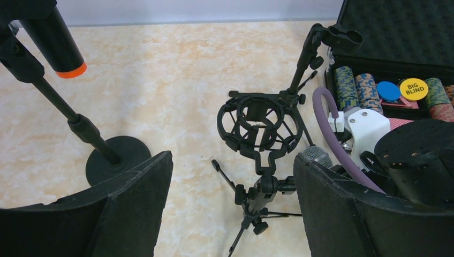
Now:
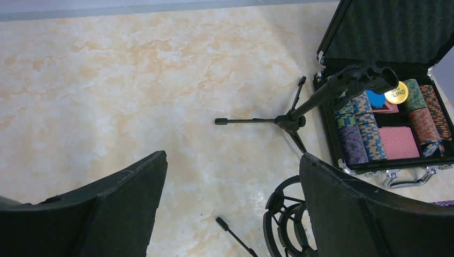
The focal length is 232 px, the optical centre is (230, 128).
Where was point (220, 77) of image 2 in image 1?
[241, 66]
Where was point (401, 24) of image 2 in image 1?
[411, 23]
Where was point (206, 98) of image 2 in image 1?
[226, 79]
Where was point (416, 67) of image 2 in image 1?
[443, 70]
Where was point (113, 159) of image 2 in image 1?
[149, 108]
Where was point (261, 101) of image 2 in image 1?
[272, 86]
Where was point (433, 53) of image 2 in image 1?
out of view
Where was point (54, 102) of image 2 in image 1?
[123, 70]
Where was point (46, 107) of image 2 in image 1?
[117, 72]
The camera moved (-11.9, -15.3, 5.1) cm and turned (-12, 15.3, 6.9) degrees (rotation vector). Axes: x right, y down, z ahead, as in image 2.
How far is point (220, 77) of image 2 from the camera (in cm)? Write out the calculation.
In image 1: (241, 66)
Lens distortion: small
With the camera's turn undone = (241, 66) rotated by (12, -15.3, -6.9) degrees = (165, 10)
Shift in y = 10 - 77 = -67 px
Pixels from centre = 10 - 128 = -118 px
Depth = (focal length × move down - pixels from centre × move ahead) / shift = (232 × (-15.3) - (-118) × 5.1) / (-67) = (-3549.6 - (-601.8)) / (-67) = -2947.8 / (-67) = 44.0 cm
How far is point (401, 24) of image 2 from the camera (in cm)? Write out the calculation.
In image 1: (411, 23)
Lens distortion: small
With the camera's turn undone = (411, 23) rotated by (12, -15.3, -6.9) degrees = (327, -38)
Shift in x = 327 - 401 = -74 px
Pixels from centre = 327 - 230 = 97 px
Depth = (focal length × move right - pixels from centre × move ahead) / shift = (232 × (-11.9) - 97 × 5.1) / (-74) = (-2760.8 - 494.7) / (-74) = -3255.5 / (-74) = 44.0 cm
